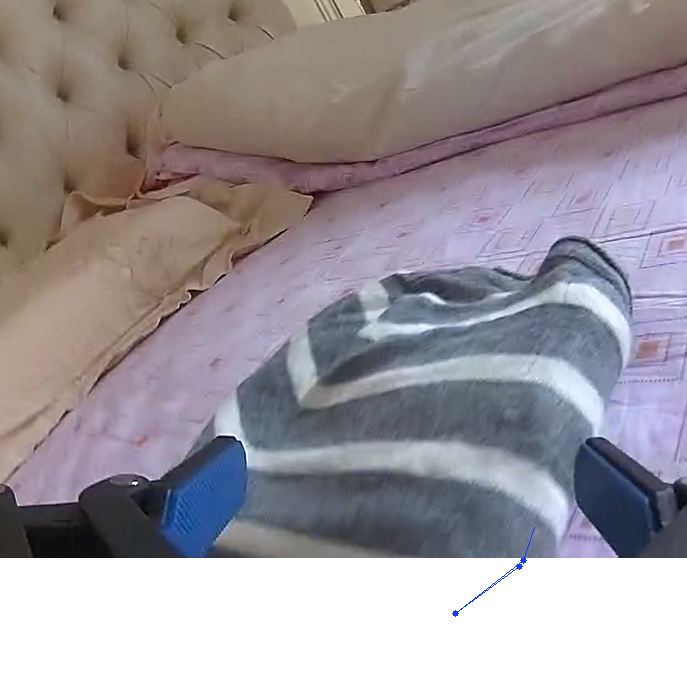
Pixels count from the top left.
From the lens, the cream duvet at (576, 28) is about 52.7 cm away.
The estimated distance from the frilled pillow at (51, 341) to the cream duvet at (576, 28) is 60.9 cm.
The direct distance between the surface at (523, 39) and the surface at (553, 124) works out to 9.4 cm.
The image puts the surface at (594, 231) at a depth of 34.6 cm.
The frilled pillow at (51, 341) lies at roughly 61.9 cm from the camera.
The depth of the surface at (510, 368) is 17.3 cm.
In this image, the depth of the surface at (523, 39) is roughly 57.6 cm.
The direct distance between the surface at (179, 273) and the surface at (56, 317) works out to 15.6 cm.
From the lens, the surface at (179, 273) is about 72.2 cm away.
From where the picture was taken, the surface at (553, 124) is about 56.7 cm away.
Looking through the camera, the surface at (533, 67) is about 55.8 cm away.
